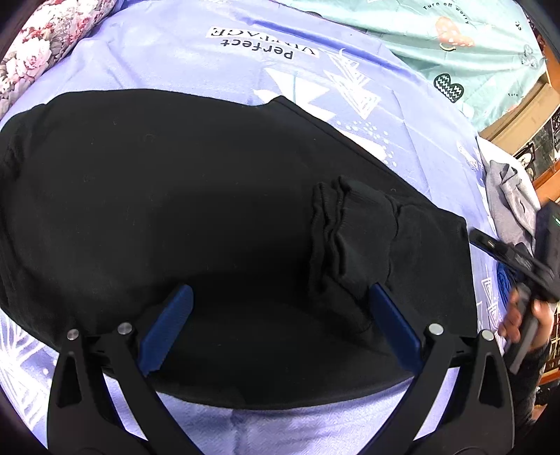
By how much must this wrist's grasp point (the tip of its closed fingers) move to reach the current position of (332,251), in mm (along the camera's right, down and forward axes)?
(30, -19, -14)

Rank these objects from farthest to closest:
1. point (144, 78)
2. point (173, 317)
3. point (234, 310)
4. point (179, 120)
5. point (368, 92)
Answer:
point (368, 92) → point (144, 78) → point (179, 120) → point (234, 310) → point (173, 317)

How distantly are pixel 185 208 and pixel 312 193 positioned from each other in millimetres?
86

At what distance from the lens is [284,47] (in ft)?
0.754

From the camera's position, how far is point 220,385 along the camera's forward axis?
8.9 cm

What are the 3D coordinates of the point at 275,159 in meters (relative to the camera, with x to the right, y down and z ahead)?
(-0.003, -0.045, 0.150)

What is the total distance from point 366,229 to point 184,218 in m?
0.109

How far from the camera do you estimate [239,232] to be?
0.405 ft

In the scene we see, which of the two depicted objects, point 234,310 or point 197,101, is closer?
point 234,310

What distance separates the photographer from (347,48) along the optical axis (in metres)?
0.306

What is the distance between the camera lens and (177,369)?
87 mm

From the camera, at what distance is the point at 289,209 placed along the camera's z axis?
0.457ft

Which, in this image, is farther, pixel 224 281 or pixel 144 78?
pixel 144 78

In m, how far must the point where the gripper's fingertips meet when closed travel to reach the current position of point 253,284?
0.022

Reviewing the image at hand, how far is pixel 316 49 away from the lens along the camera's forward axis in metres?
0.262

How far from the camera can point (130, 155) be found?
0.111 metres

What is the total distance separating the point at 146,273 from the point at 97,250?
3.5cm

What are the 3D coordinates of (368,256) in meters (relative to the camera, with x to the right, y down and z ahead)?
(0.053, 0.019, 0.119)

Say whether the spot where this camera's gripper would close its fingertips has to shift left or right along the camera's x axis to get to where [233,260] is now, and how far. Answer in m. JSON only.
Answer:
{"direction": "left", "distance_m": 0.025}

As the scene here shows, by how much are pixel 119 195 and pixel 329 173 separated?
5.94 inches

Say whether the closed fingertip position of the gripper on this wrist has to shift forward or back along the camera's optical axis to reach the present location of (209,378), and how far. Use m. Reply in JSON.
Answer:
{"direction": "back", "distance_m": 0.041}

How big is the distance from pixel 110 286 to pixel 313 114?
24.1 centimetres

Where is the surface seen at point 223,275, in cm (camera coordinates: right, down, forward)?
(-3.0, 2.8, 11.3)

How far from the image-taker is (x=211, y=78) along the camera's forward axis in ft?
0.610

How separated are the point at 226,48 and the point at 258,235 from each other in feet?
0.832

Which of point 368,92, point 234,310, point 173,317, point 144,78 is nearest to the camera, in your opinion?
point 173,317

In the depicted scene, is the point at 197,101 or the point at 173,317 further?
the point at 197,101
